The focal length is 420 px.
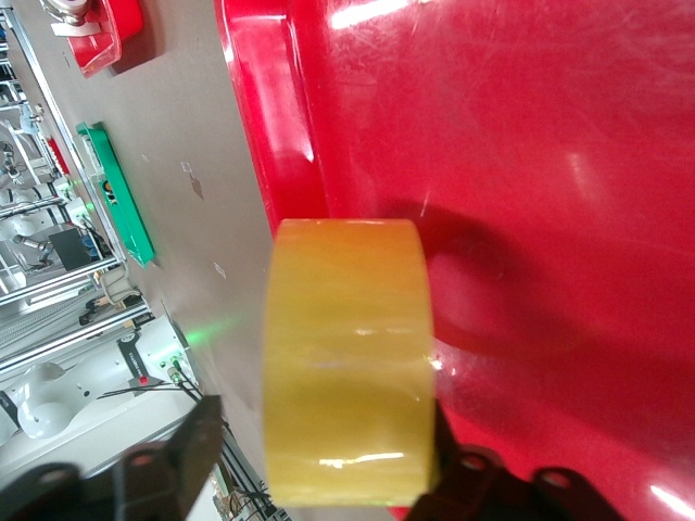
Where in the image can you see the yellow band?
(349,368)

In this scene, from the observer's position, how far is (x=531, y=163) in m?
0.133

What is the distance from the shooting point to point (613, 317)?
0.131 metres

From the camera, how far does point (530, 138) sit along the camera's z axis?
0.427 feet

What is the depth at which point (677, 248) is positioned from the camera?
0.359 ft

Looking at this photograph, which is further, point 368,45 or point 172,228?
point 172,228

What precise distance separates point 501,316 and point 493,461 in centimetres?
6.8

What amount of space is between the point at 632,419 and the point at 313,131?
0.622 ft

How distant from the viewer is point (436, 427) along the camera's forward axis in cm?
12.9

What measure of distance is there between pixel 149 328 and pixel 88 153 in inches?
19.21

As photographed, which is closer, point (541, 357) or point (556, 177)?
point (556, 177)

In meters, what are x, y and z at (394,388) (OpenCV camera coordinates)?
(0.013, 0.037, 0.122)

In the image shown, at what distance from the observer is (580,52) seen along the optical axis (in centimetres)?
10.9

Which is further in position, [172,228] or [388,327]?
[172,228]

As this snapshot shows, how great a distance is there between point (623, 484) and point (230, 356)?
2.036 ft

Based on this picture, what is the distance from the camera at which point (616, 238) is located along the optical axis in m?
0.121

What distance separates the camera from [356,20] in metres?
0.169

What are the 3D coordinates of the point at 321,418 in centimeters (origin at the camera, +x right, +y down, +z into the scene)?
(-0.8, 4.6, 12.2)
